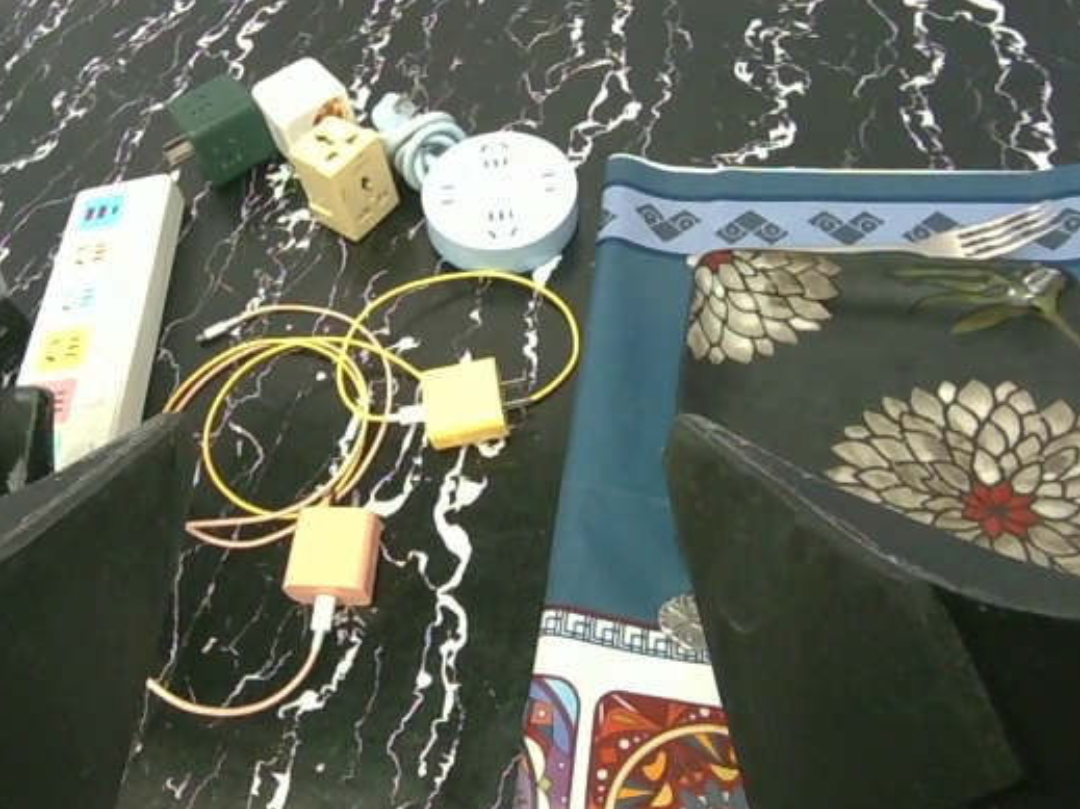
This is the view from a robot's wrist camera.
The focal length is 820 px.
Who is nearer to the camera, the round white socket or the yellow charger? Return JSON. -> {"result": "yellow charger"}
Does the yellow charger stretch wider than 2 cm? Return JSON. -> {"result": true}
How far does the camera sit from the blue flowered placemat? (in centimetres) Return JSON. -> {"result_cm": 45.9}
